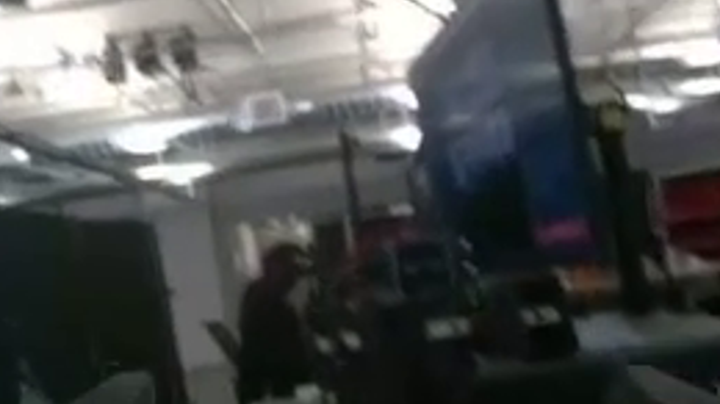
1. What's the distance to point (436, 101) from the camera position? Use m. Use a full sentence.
From the viewpoint of this photo, point (436, 101) is 1.559 m away.
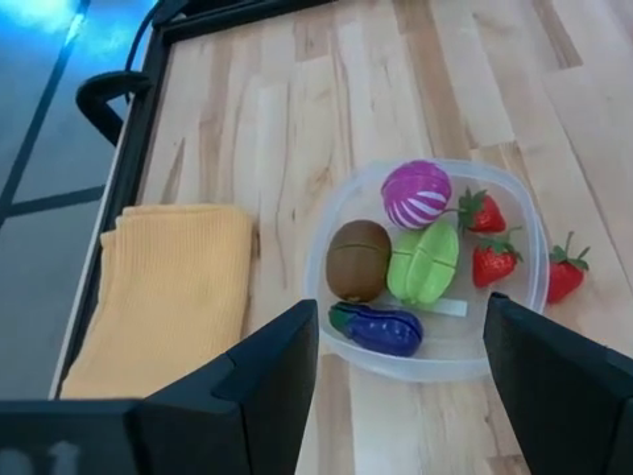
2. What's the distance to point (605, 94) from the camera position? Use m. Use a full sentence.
From the viewpoint of this photo, point (605, 94) is 0.383 m away.
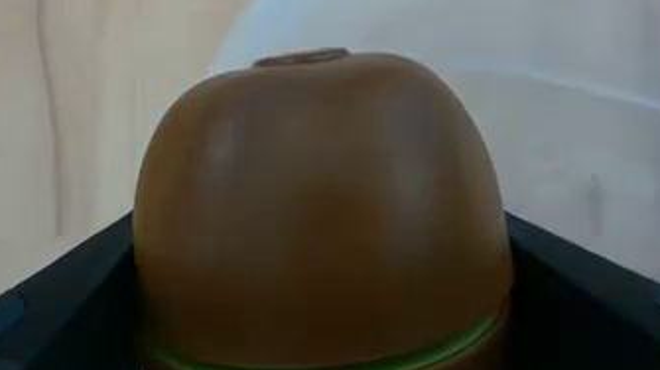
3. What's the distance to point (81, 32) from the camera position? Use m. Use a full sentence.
From the viewpoint of this photo, point (81, 32) is 0.163 m away.
